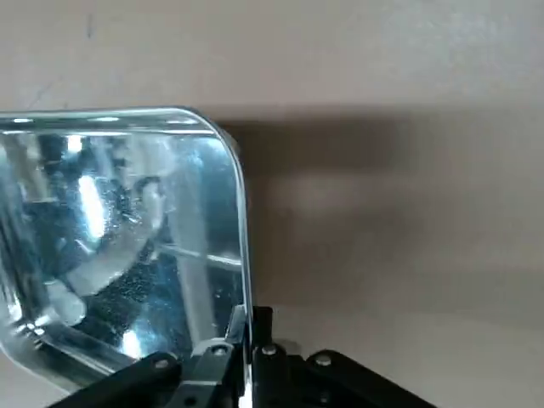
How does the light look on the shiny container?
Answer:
Bright glare and reflections
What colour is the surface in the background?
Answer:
Pale beige-grey
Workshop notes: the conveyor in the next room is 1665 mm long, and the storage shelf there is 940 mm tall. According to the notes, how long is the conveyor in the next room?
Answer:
1665 mm
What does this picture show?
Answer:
A shiny container with rounded corners sits on a pale surface, with black gripper parts at the bottom edge of the view.
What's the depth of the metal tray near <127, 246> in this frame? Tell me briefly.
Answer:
The distance from the camera to the metal tray near <127, 246> is 228 mm.
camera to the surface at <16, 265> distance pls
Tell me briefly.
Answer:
Along the camera's viewing axis, the surface at <16, 265> is 281 mm out.
